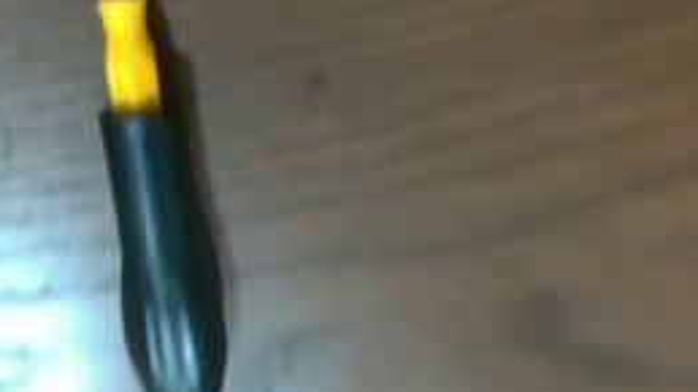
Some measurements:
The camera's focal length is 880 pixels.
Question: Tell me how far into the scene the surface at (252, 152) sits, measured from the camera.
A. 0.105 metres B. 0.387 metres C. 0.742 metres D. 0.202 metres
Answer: D

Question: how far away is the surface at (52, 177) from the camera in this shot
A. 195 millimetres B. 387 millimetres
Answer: A

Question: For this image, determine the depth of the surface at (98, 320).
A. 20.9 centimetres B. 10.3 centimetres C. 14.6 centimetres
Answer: A

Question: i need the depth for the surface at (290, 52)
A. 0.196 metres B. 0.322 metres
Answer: A

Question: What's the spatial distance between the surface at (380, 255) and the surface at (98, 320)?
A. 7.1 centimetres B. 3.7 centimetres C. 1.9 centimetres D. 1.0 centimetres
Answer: A

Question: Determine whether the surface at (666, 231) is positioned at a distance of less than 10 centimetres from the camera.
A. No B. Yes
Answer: A

